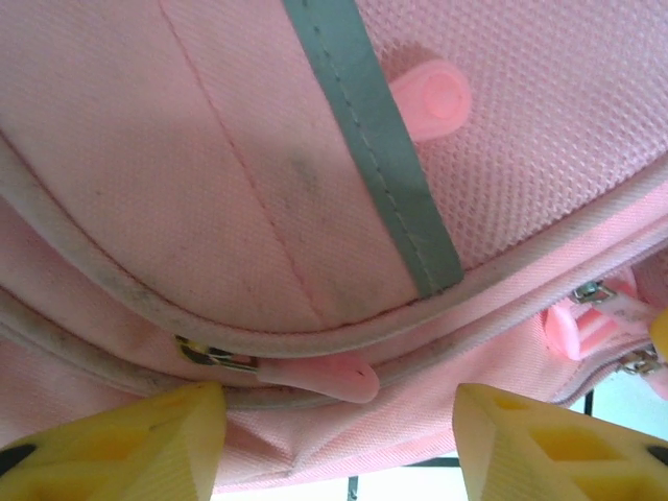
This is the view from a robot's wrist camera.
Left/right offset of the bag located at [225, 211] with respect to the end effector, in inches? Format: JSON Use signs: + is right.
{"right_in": -0.8}
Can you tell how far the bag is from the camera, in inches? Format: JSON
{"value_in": 3.0}
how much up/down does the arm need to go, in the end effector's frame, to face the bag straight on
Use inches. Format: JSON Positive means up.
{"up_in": 1.8}
